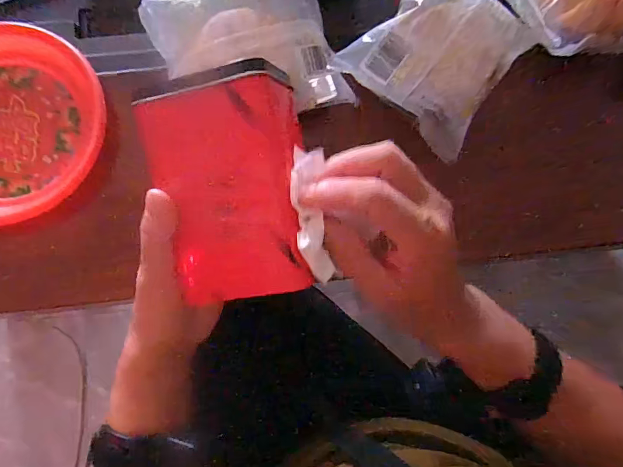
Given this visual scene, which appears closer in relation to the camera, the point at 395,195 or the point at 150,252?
the point at 395,195

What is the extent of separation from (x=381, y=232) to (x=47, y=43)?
1.088 ft

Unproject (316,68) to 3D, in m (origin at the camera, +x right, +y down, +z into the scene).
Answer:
(0.002, -0.127, 0.337)

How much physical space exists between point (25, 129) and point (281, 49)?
22.8cm

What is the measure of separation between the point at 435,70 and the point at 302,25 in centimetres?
10.8

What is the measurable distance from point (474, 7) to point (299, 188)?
22.4cm

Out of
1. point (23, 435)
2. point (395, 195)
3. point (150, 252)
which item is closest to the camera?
point (395, 195)

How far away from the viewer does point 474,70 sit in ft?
1.14

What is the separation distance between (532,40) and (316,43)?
0.18 meters

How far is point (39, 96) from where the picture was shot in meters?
0.35

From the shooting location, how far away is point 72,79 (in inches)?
13.76

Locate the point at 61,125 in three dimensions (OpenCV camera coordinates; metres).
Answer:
(-0.216, -0.092, 0.349)

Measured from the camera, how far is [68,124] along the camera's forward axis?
1.150ft

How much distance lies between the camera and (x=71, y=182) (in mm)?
330

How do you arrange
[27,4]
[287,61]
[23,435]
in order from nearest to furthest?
[287,61] < [27,4] < [23,435]

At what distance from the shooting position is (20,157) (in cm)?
33.9

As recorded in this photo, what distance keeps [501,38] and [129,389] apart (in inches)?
15.25

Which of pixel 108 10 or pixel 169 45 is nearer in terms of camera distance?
pixel 169 45

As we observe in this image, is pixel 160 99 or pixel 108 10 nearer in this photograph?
pixel 160 99

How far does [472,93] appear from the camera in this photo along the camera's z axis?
1.137 ft

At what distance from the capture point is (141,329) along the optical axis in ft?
0.90

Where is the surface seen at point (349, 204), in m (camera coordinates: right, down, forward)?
(0.019, -0.015, 0.230)

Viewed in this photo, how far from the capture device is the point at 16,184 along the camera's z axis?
1.099 feet
